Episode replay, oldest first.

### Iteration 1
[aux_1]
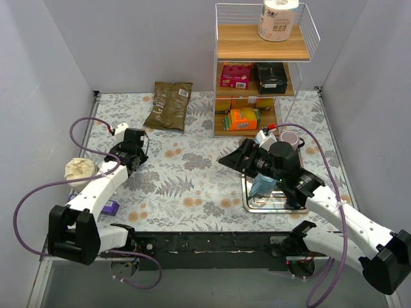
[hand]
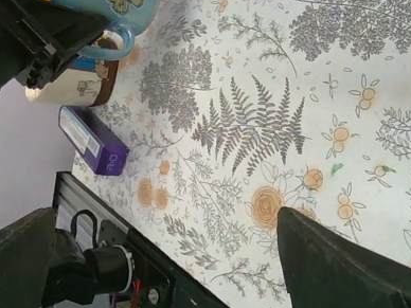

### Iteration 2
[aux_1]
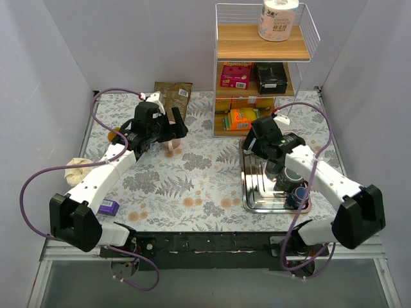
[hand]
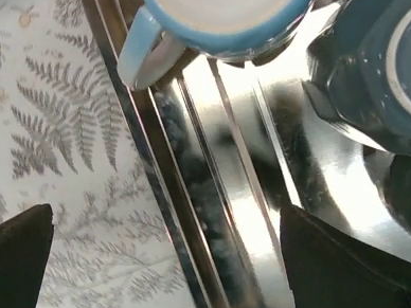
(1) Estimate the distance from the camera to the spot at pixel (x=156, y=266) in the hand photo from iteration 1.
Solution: Depth: 52.3 cm.
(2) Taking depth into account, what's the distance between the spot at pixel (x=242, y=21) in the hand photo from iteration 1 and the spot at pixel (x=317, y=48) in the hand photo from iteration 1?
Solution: About 10.3 cm.
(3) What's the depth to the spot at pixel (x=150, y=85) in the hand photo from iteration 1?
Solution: It's 56.1 cm away.
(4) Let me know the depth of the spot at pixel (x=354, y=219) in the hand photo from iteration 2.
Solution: Somewhere near 27.2 cm.
